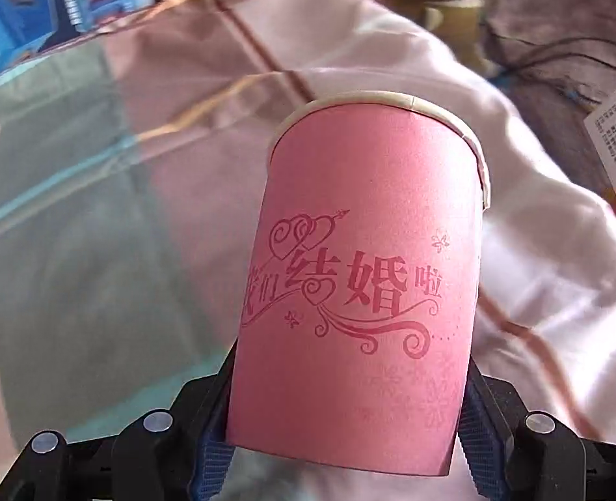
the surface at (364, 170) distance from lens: 9.1 cm.
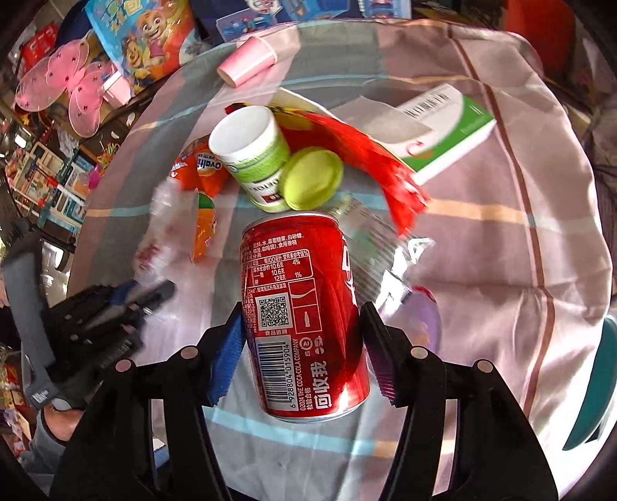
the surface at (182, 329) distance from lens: 20.1 cm.
